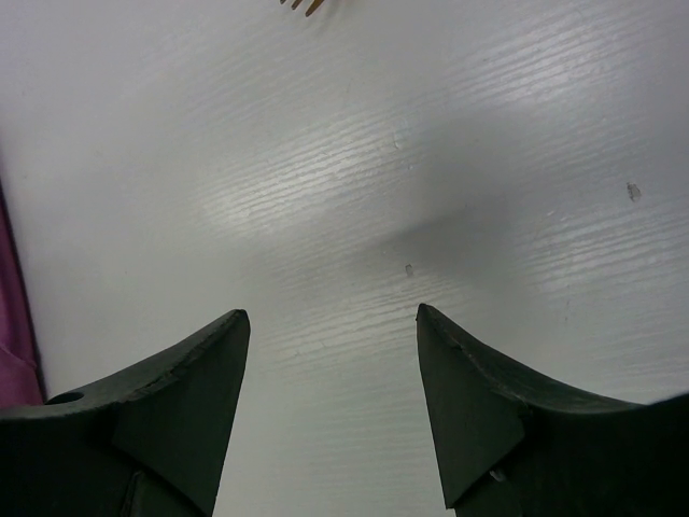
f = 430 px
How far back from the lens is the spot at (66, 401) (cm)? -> It's about 7.2 centimeters away.
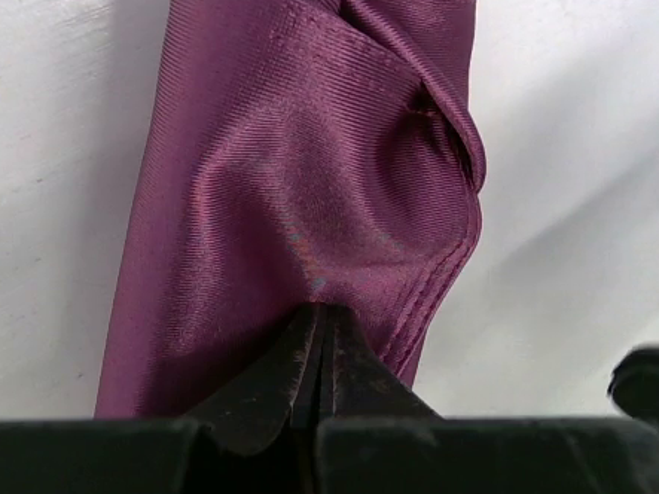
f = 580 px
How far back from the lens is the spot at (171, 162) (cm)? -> It's about 11.1 centimeters away.
